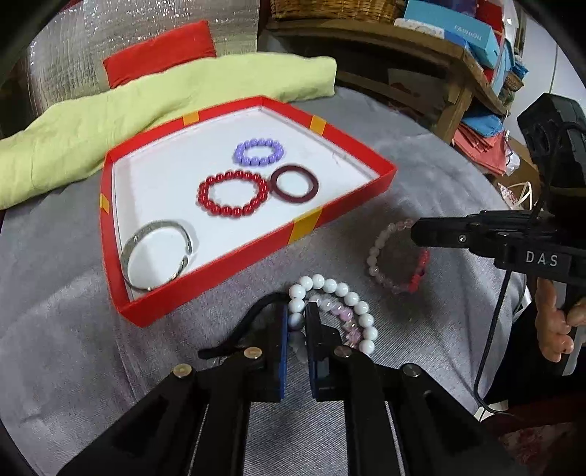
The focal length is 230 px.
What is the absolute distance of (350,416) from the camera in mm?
52

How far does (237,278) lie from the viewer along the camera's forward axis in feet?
0.495

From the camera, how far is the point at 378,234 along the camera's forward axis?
0.183 meters

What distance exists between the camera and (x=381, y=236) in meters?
0.177

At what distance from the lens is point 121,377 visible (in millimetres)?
99

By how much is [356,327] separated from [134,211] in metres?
0.219

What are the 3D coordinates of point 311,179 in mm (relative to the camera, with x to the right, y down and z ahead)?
(18, -69, 208)

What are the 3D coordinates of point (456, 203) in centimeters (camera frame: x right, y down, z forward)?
(21.2, -6.1, 23.1)

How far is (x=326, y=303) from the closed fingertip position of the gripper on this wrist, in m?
0.024

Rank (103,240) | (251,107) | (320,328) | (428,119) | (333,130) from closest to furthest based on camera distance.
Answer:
(320,328), (103,240), (333,130), (251,107), (428,119)

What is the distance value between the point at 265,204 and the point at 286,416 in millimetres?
160

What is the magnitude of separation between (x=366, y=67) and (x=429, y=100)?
11.85 inches

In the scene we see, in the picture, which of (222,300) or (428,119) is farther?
(428,119)

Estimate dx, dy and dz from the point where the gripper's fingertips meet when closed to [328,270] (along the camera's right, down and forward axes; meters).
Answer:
(0.026, -0.021, 0.029)

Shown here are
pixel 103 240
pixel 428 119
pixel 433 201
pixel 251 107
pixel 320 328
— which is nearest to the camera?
pixel 320 328

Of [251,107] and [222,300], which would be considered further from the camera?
[251,107]

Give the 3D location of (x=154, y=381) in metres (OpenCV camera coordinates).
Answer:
(-0.087, 0.082, 0.104)

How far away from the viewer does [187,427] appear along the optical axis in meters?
0.045

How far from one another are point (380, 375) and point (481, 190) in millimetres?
395

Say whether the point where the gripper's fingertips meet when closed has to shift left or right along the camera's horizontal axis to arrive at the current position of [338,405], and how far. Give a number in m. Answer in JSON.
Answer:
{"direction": "right", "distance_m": 0.027}

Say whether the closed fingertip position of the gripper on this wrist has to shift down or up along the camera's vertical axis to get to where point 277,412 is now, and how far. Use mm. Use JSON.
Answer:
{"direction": "down", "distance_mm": 58}

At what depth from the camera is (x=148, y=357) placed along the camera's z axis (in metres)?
0.112

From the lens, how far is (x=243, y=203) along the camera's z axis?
0.186 m

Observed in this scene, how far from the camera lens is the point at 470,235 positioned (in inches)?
4.23

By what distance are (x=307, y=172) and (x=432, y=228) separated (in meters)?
0.131

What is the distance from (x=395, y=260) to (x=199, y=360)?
161mm

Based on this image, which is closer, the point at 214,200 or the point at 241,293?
the point at 241,293
